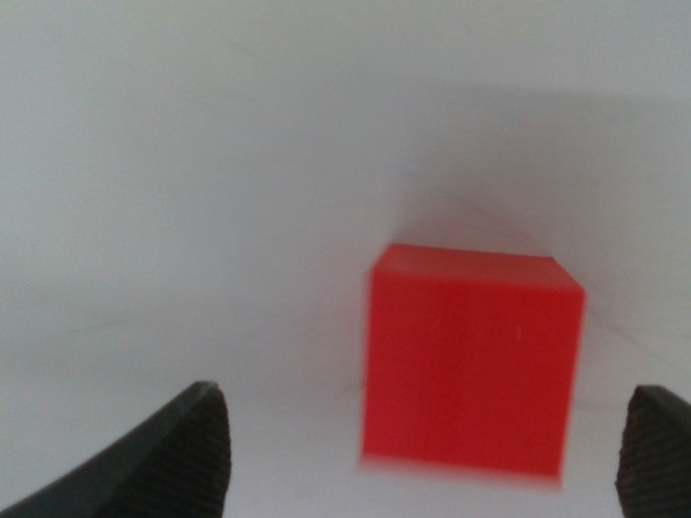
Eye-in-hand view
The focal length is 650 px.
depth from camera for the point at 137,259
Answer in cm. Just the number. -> 21.4
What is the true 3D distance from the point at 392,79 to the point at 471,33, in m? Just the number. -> 0.026
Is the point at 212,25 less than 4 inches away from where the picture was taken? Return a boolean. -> False
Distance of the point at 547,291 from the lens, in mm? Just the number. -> 129
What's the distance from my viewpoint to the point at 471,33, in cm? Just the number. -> 18.4
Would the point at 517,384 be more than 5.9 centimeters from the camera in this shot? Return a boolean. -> True
